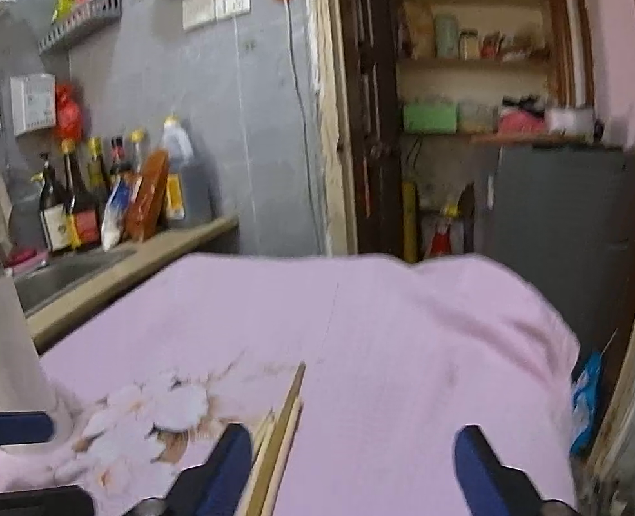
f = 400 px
Give the depth of pixel 505,275 relative to the camera. Answer in centimetres. Leave out the unit.
Answer:
35.5
How far are pixel 30,425 and pixel 505,275 from each other? Answer in centimetres. Leave out the unit.
Answer:
40.2
closest to cam between pixel 30,425 and pixel 463,237?
Answer:
pixel 30,425
Calculate the distance from pixel 193,111 to pixel 444,318. Answer in centimetres. Leave out the unit.
Answer:
75.9
Where along the depth axis is pixel 628,140, counting from the camera? Answer in centimetres. Leave out the unit.
Answer:
103.3
what is distance between pixel 463,237 and pixel 71,274
Answer in centimetres. Leave out the unit.
Answer:
153.6
How far does pixel 193,111 lie from the point of view of this shot? Answer in centimetres. Leave out the unit.
Answer:
84.0
